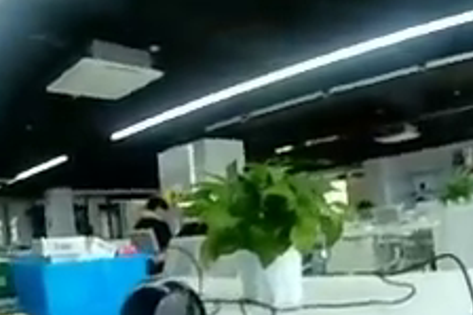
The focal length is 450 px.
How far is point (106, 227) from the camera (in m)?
5.157
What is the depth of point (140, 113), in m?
5.083
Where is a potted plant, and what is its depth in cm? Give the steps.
Pixel: (269, 214)
Edges: (195, 186), (306, 250)
Apparent size = sqrt((306 - 195)^2 + (250 - 186)^2) = 128 px
Real size: about 27.5 cm
Distance from the camera = focal length * real size / apparent size = 450 * 27.5 / 128 = 96.7 cm
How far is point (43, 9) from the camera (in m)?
3.057
